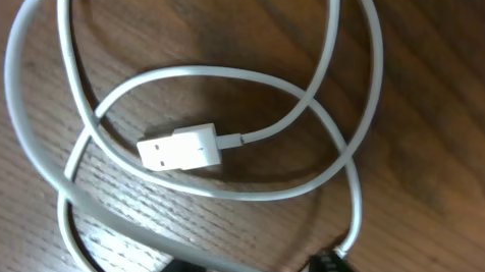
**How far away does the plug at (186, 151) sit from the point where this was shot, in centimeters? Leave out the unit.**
11.2

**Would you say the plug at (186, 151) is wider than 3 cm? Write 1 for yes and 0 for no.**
0

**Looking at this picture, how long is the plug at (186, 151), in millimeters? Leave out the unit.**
26

